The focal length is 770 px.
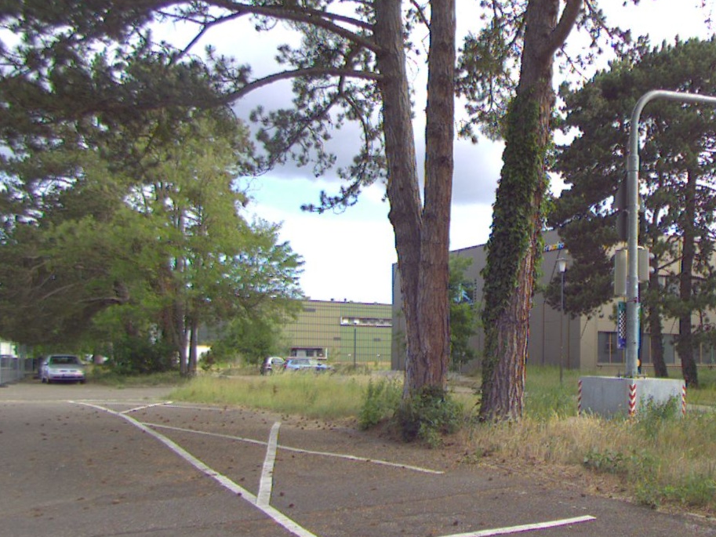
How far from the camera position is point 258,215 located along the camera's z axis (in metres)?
40.5

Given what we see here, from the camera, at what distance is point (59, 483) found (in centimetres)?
803

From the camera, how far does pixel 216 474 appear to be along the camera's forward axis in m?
8.38

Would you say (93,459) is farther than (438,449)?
No

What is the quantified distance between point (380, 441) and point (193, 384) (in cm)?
1644

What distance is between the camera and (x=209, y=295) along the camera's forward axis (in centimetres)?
4860

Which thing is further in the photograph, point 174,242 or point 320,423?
point 174,242

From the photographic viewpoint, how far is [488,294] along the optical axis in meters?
12.4

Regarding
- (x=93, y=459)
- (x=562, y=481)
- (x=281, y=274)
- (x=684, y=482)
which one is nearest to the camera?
(x=684, y=482)

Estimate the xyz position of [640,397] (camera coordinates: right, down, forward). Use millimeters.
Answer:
(4696, 2042, 12268)

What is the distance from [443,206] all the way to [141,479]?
6365 mm

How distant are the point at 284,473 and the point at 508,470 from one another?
2.51 meters

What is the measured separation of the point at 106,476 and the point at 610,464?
5534 mm

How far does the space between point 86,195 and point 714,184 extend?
105 feet

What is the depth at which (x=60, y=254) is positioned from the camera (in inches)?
1711

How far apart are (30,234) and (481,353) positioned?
36296 mm

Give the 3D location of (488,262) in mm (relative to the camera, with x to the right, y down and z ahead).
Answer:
(2115, -98, 12321)

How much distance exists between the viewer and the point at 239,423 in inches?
512

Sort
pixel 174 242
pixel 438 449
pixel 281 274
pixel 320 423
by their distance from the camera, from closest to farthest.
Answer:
1. pixel 438 449
2. pixel 320 423
3. pixel 174 242
4. pixel 281 274

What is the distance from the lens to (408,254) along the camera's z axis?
12826 millimetres

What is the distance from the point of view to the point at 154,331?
141 feet

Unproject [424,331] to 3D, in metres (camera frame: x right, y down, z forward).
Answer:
(1.11, 1.00, 12.61)

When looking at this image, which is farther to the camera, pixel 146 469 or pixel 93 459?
pixel 93 459
